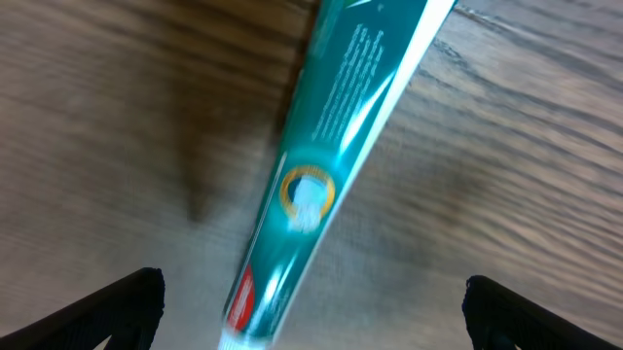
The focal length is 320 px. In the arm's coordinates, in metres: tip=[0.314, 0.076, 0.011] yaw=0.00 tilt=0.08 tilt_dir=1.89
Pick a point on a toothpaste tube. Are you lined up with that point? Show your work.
Toothpaste tube: at (373, 35)
Where the gripper would land: (309, 282)
Offset right in the image ≈ 0.015 m
Offset up in the image ≈ 0.071 m
Image right, in the arm's axes = (cos(yaw), sin(yaw)) = (cos(0.00), sin(0.00)) = (1.000, 0.000)
Image up, in the arm's axes = (-sin(yaw), cos(yaw)) = (0.000, 1.000)
Move = offset right × image right + offset up × image up = 0.015 × (1.000, 0.000) + 0.071 × (0.000, 1.000) = (0.015, 0.071) m
Goal = tip + move = (0.314, 0.076) + (0.015, 0.071) = (0.329, 0.147) m
Length of the move = √(0.015² + 0.071²) = 0.073 m
Lined up (within 0.02 m)? 0.073 ≥ 0.02, so no
